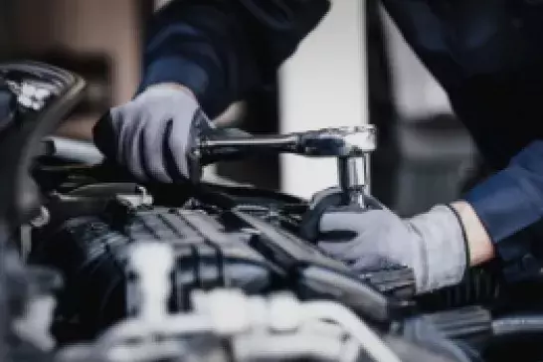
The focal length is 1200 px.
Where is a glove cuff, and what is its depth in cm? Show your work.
Position in the image: (440, 249)
Endpoints: (439, 205), (441, 287)
Span in the image = √((441 - 439)² + (287 - 205)²) = 82 px
Actual span ≈ 8.7 cm
Depth = focal length × actual span / span in the image = 1200 × 8.7 / 82 = 127.3 cm
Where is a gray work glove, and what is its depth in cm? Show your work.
Position in the image: (395, 242)
Endpoints: (309, 212), (466, 258)
Span in the image = √((466 - 309)² + (258 - 212)²) = 164 px
Actual span ≈ 17.0 cm
Depth = focal length × actual span / span in the image = 1200 × 17.0 / 164 = 124.4 cm
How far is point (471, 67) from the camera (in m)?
1.315
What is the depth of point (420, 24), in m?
1.305
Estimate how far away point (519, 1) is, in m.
1.301
